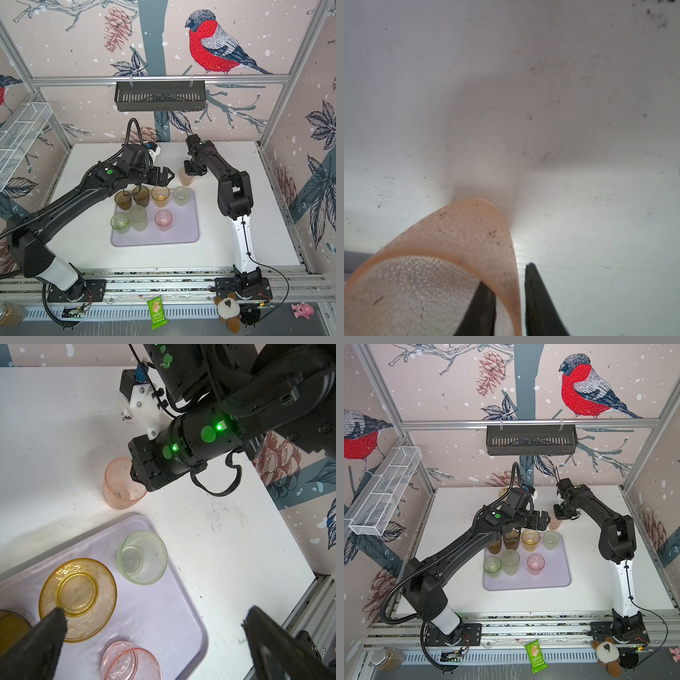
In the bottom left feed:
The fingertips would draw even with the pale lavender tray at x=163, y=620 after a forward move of 6.0 in.
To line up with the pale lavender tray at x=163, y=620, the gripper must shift right.
